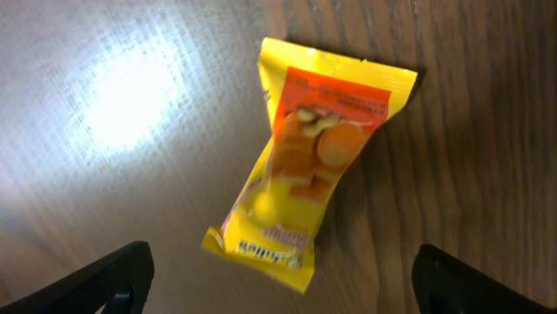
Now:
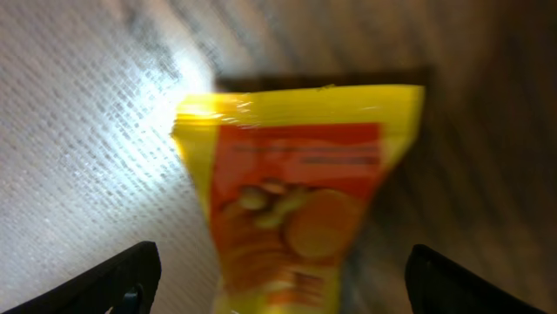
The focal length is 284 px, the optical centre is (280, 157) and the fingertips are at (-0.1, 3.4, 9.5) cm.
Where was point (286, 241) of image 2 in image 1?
[316, 148]
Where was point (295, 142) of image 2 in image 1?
[337, 89]
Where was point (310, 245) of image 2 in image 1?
[330, 155]
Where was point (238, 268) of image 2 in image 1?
[284, 158]
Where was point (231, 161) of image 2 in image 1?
[294, 89]
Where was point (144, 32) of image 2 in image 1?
out of view
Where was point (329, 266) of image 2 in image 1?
[336, 174]
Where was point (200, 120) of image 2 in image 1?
[278, 57]
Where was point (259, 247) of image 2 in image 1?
[300, 148]
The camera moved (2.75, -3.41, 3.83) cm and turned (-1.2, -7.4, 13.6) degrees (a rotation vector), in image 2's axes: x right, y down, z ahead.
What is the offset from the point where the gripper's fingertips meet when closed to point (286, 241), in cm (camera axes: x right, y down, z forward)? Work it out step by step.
In image 1: (316, 148)
Lens distortion: small
With the camera's turn undone = (316, 148) rotated by (1.2, 7.4, -13.6) degrees = (350, 129)
Shift in y = 129 − 241 = -112 px
Pixels from centre = 129 − 157 = -28 px
Depth = (focal length × move down − pixels from centre × move ahead) ÷ shift = (284 × (-3.41) − (-28) × 3.83) ÷ (-112) = (-968.44 − (-107.24)) ÷ (-112) = -861.2 ÷ (-112) = 7.7 cm
Right of the camera = (x − centre x) × depth ÷ focal length = (286 − 280) × 7.7 ÷ 284 = 0.2 cm
Down from the camera = (y − centre y) × depth ÷ focal length = (241 − 157) × 7.7 ÷ 284 = 2.3 cm
Offset = (right, down, depth) − fingertips = (0.2, 2.3, 7.7) − (-0.1, 3.4, 9.5) = (0.3, -1.1, -1.8) cm
Between the fingers? maybe
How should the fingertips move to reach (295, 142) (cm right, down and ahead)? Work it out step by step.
In image 1: (337, 89)
Lens distortion: small
With the camera's turn undone = (337, 89) rotated by (1.2, 7.4, -13.6) degrees = (357, 64)
Shift in y = 64 − 142 = -78 px
Pixels from centre = 64 − 157 = -93 px
Depth = (focal length × move down − pixels from centre × move ahead) ÷ shift = (284 × (-3.41) − (-93) × 3.83) ÷ (-78) = (-968.44 − (-356.19)) ÷ (-78) = -612.25 ÷ (-78) = 7.8 cm
Right of the camera = (x − centre x) × depth ÷ focal length = (295 − 280) × 7.8 ÷ 284 = 0.4 cm
Down from the camera = (y − centre y) × depth ÷ focal length = (142 − 157) × 7.8 ÷ 284 = -0.4 cm
Offset = (right, down, depth) − fingertips = (0.4, -0.4, 7.8) − (-0.1, 3.4, 9.5) = (0.5, -3.8, -1.7) cm
Between the fingers? no
